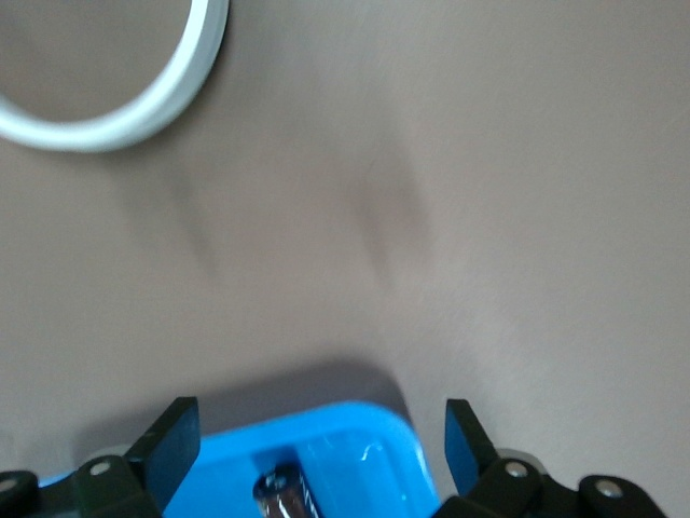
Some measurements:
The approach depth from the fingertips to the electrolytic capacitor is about 6.5 cm.
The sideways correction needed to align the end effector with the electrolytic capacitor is 2.7 cm left.
